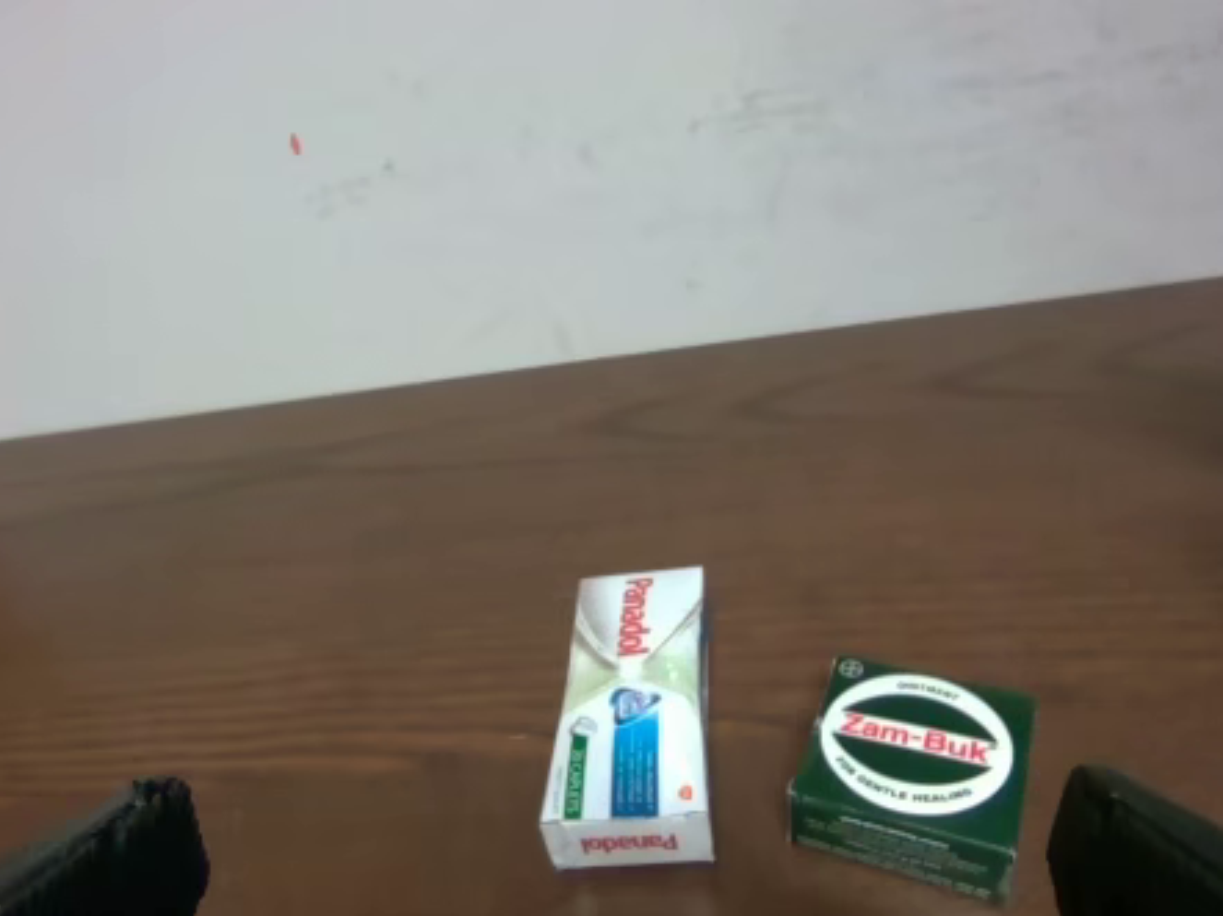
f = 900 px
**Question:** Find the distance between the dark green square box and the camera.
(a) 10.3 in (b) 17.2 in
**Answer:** a

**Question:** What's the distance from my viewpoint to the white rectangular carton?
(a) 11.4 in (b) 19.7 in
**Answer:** a

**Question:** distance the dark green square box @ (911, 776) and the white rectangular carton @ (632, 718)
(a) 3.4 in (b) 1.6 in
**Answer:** a

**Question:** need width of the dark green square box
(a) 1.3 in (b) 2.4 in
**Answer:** b

